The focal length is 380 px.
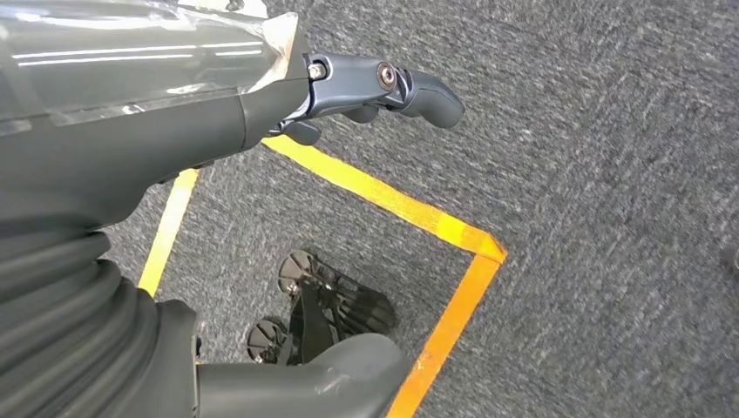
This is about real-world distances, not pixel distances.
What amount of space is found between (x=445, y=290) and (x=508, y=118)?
0.16 meters

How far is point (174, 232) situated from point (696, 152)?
0.47m

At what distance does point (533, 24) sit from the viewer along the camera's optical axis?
0.29m

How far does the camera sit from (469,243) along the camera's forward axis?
0.34 metres

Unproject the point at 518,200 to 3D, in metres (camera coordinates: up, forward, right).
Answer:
(0.010, 0.323, 0.127)

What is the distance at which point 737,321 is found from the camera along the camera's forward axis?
0.31 metres

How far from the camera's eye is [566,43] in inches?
11.56

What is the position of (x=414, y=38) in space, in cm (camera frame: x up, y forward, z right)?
(14.4, 31.2, 3.7)

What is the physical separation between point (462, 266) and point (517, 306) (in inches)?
2.38

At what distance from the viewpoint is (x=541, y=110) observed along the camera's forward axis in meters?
0.31

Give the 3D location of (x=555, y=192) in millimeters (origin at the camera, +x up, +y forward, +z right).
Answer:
(16, 316, 156)

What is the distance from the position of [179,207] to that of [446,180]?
10.22 inches

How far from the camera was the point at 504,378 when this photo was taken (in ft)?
1.15

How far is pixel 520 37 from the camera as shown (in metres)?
0.30

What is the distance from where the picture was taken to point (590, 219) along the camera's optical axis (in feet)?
1.03

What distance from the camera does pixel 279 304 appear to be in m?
0.38

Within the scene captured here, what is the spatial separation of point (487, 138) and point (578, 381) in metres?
0.23

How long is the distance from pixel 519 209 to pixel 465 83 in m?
0.12
